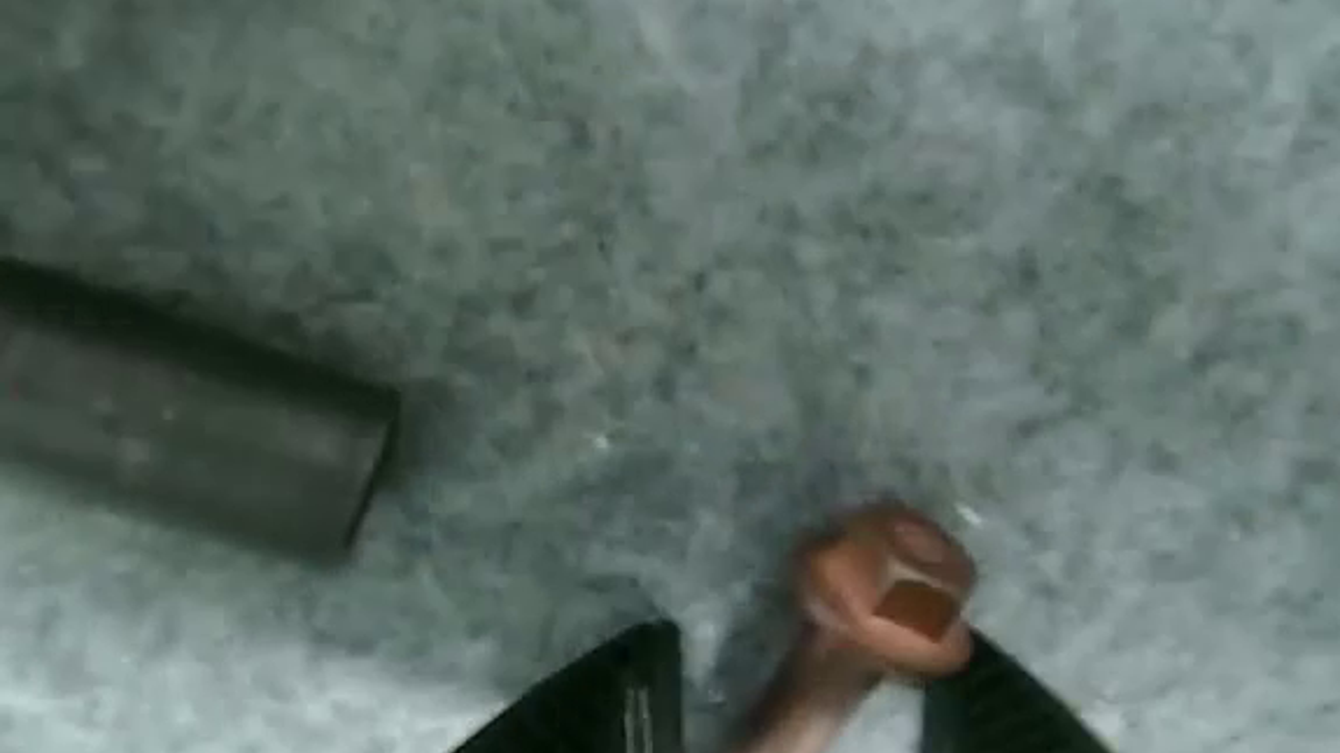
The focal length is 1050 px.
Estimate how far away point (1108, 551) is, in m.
0.12
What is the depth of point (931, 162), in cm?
9.8
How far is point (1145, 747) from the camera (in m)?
0.14
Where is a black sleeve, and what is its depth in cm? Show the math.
Pixel: (185, 420)
Edges: (140, 505), (207, 324)
Span in the image = sqrt((207 - 140)^2 + (505 - 324)^2) = 193 px
Actual span: about 1.6 cm
Depth = focal length * actual span / span in the image = 1050 * 1.6 / 193 = 8.7 cm
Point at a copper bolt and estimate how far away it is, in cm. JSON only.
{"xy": [875, 588], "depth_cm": 10.0}
